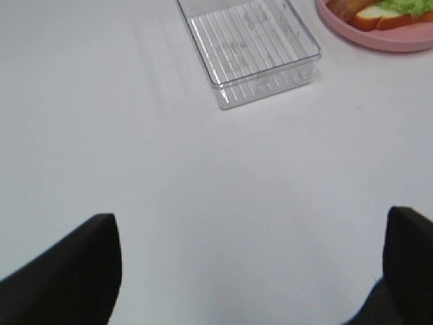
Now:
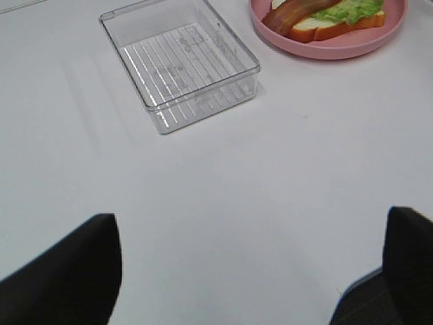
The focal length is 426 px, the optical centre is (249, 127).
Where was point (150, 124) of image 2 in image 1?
[211, 98]
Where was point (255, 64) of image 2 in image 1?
[317, 51]
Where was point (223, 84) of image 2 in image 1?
[284, 68]
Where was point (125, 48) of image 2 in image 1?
[192, 19]
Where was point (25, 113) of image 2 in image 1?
[100, 75]
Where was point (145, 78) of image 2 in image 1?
[209, 52]
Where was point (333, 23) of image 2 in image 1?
[398, 14]
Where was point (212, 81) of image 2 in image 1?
[272, 62]
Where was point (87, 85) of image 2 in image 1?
[156, 53]
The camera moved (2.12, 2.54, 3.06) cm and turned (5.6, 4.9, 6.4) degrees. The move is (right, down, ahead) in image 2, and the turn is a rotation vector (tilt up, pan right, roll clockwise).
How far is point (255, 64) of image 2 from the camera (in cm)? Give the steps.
Match in image 1: (317, 51)
Lens distortion: small
Corrected for the turn = (317, 51) rotated by (-5.6, -4.9, -6.4) degrees = (273, 89)
Disparity in y = 89 − 64 = 25 px
Pixels from centre = 89 − 127 = -38 px
Depth = (focal length × move down − pixels from centre × move ahead) / disparity = (426 × 2.54 − (-38) × 3.06) / 25 = (1082.04 − (-116.28)) / 25 = 1198.32 / 25 = 47.9 cm
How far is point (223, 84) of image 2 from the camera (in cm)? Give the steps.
Match in image 1: (284, 68)
Lens distortion: small
Corrected for the turn = (284, 68) rotated by (-5.6, -4.9, -6.4) degrees = (243, 109)
Disparity in y = 109 − 84 = 25 px
Pixels from centre = 109 − 127 = -18 px
Depth = (focal length × move down − pixels from centre × move ahead) / disparity = (426 × 2.54 − (-18) × 3.06) / 25 = (1082.04 − (-55.08)) / 25 = 1137.12 / 25 = 45.5 cm
